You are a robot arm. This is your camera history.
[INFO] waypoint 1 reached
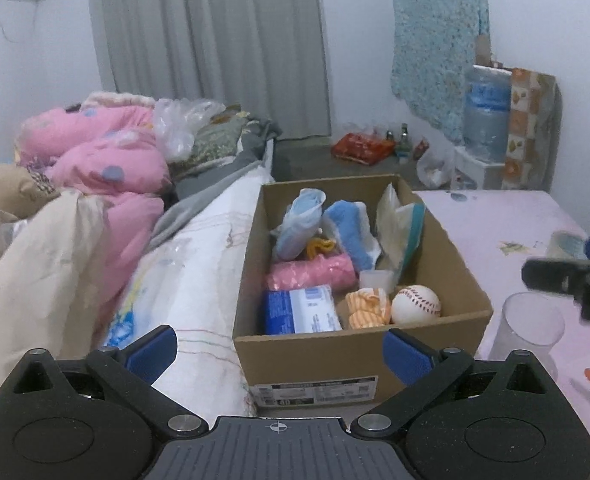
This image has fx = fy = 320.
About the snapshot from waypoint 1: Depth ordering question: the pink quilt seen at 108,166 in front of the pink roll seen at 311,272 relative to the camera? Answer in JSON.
{"estimate": false}
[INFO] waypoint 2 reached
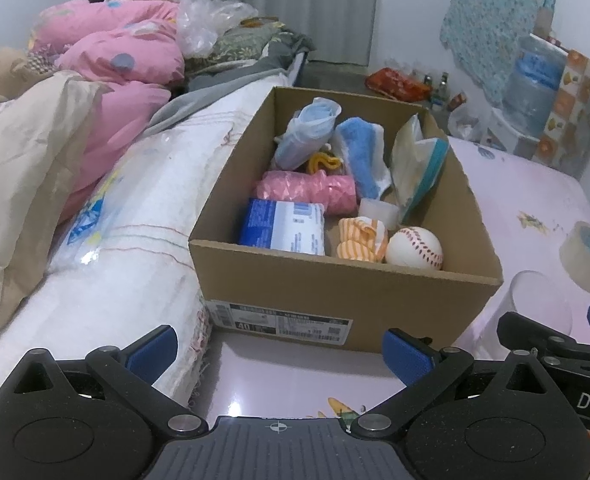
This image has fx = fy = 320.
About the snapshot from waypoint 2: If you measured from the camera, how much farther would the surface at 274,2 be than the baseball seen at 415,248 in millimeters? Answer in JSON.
{"estimate_mm": 1965}
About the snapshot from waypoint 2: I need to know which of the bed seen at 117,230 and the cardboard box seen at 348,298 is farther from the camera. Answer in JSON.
{"estimate": "bed"}
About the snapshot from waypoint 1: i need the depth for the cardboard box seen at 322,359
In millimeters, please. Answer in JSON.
{"estimate_mm": 236}
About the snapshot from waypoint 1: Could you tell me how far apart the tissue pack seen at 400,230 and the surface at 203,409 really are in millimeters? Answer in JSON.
{"estimate_mm": 308}
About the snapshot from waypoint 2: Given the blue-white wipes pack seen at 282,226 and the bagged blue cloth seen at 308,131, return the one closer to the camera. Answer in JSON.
{"estimate": "blue-white wipes pack"}
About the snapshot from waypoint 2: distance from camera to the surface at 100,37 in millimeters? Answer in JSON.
{"estimate_mm": 497}
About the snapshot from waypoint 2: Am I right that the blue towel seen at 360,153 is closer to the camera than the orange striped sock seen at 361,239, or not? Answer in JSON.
{"estimate": false}
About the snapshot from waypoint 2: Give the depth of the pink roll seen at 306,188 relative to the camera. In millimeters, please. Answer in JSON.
{"estimate_mm": 347}
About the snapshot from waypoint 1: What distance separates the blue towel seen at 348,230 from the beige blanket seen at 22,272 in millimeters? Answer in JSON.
{"estimate_mm": 398}
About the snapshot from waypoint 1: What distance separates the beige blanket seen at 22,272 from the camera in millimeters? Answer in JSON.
{"estimate_mm": 236}
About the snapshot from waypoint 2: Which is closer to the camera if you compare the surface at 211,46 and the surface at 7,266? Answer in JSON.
{"estimate": "surface at 7,266"}
